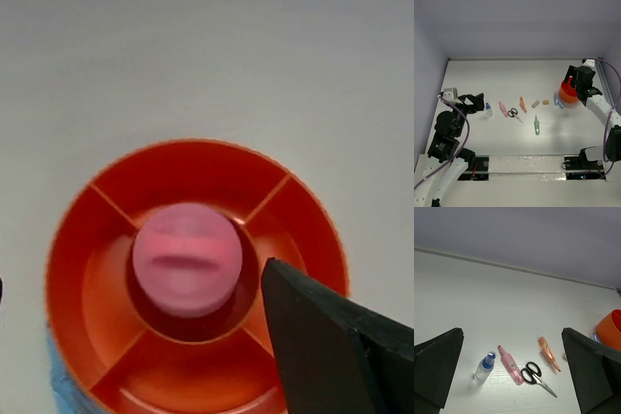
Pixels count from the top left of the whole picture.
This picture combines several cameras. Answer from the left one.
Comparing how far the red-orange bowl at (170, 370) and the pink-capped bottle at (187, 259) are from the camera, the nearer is the pink-capped bottle.
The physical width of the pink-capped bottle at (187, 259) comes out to 0.046m.
